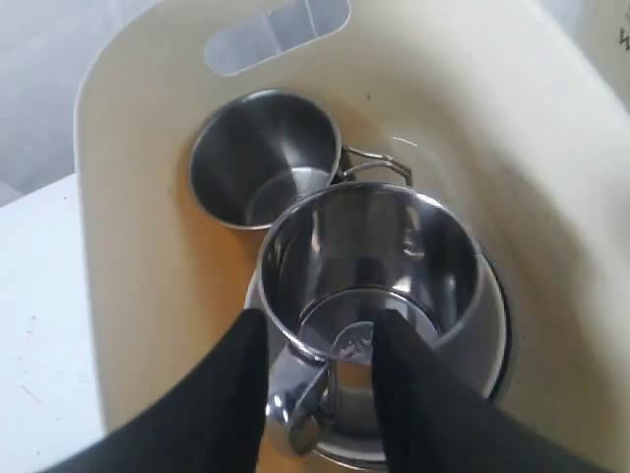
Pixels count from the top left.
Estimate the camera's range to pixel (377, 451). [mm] 175
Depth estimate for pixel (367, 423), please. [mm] 172
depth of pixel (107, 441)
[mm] 66
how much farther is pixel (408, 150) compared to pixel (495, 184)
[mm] 70
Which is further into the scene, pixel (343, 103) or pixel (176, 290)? pixel (343, 103)
